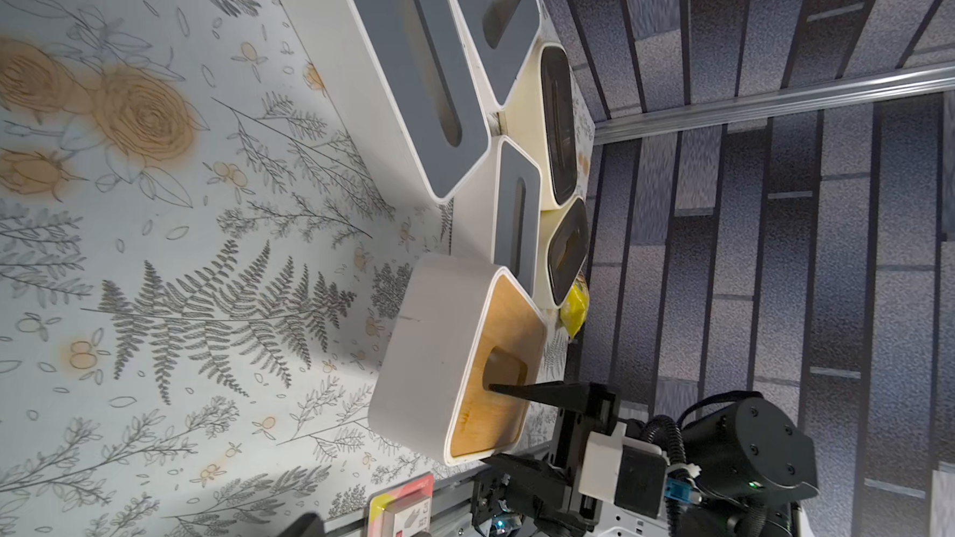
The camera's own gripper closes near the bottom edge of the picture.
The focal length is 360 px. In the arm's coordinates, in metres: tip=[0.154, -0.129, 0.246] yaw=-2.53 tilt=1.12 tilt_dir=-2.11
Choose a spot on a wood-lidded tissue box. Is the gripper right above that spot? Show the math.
Wood-lidded tissue box: pixel (468, 339)
Going straight down, the gripper lands at: (133, 401)
Error right in the image ≈ 0.102 m
Error up in the image ≈ 0.029 m
Image right, in the arm's axes = (cos(yaw), sin(yaw)) = (cos(-2.53), sin(-2.53)) = (-0.819, -0.574)
Image up, in the arm's axes = (-sin(yaw), cos(yaw)) = (0.574, -0.819)
Move = error right × image right + error up × image up = 0.102 × (-0.819, -0.574) + 0.029 × (0.574, -0.819) = (-0.067, -0.082) m
Target = tip + move = (0.154, -0.129) + (-0.067, -0.082) = (0.087, -0.211) m
Distance to move = √((-0.067)² + (-0.082)²) = 0.106 m
Lined up (within 0.02 m)? 0.106 ≥ 0.02, so no
